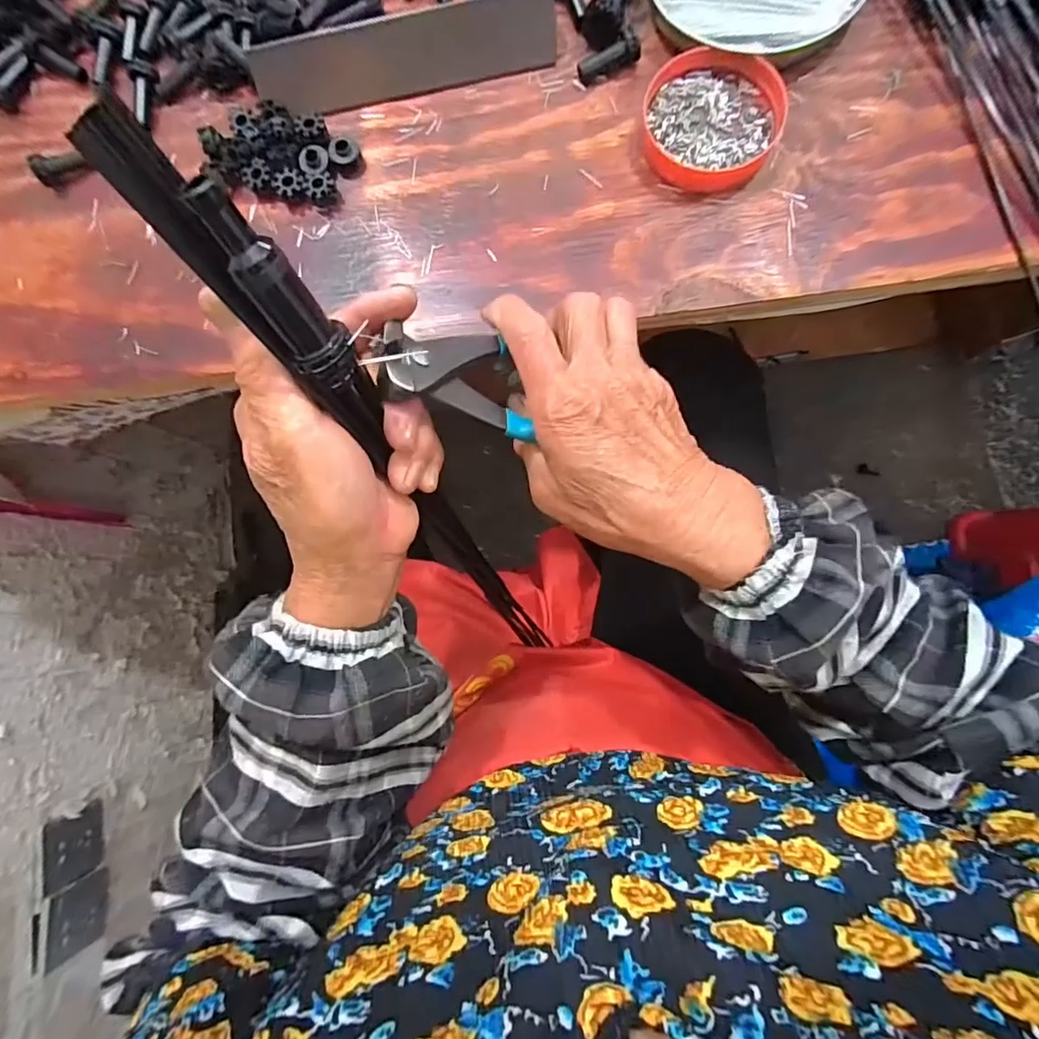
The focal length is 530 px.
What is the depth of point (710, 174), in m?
0.304
